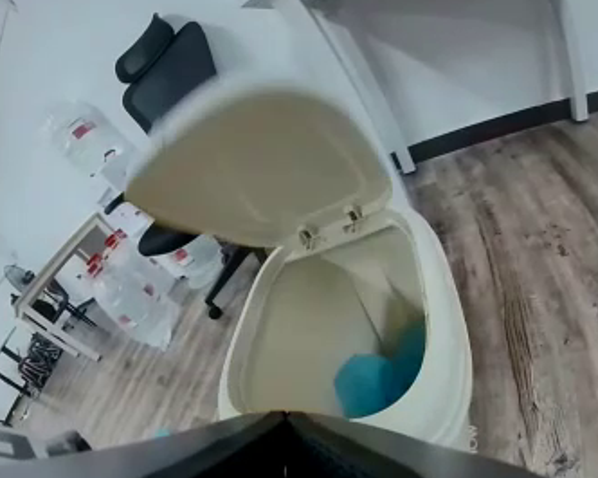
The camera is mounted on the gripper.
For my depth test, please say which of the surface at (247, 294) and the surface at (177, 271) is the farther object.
The surface at (177, 271)
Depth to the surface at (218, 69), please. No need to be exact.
109 cm
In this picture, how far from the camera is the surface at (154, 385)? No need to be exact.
101 cm
